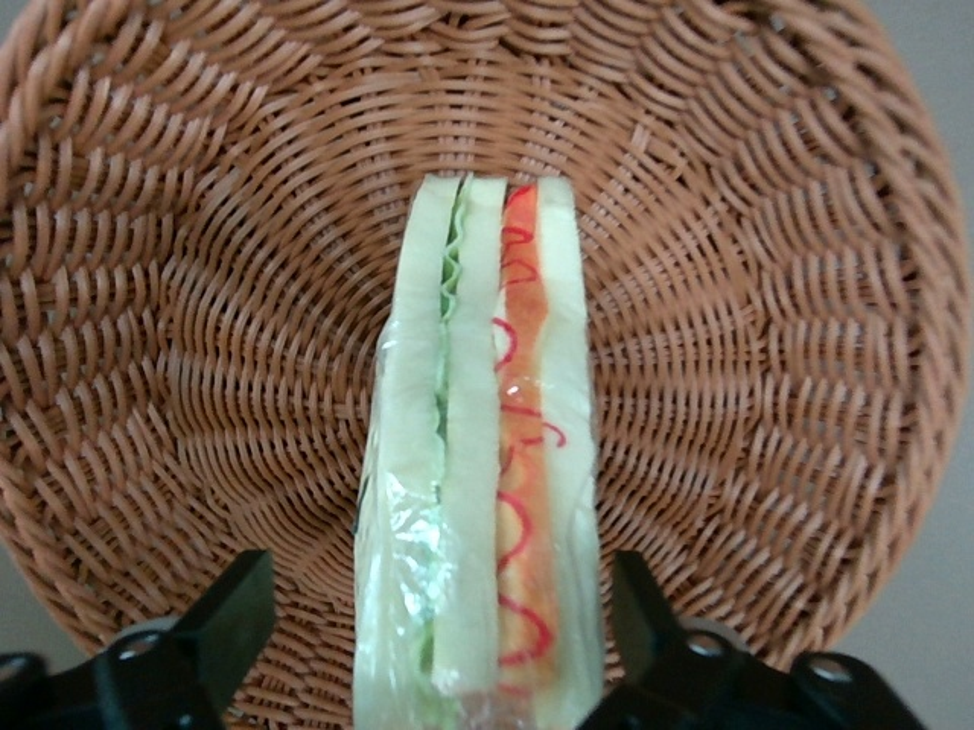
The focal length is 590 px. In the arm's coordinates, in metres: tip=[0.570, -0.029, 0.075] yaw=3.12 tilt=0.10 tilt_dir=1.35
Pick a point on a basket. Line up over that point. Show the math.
Basket: at (183, 304)
Going straight down, the gripper lands at: (447, 561)
Gap right in the picture ≈ -0.096 m
Gap up in the picture ≈ 0.063 m
Picture right, in the arm's axes = (cos(yaw), sin(yaw)) = (cos(3.12), sin(3.12)) = (-1.000, 0.022)
Picture up, in the arm's axes = (-sin(yaw), cos(yaw)) = (-0.022, -1.000)
Move = gap right * picture right + gap up * picture up = -0.096 * (-1.000, 0.022) + 0.063 * (-0.022, -1.000) = (0.095, -0.065) m
New position = tip + move = (0.570, -0.029) + (0.095, -0.065) = (0.665, -0.094) m
Length of the move = sqrt(0.095^2 + (-0.065)^2) = 0.115 m
Lined up before the move (within 0.02 m)? 0.115 >= 0.02, so no
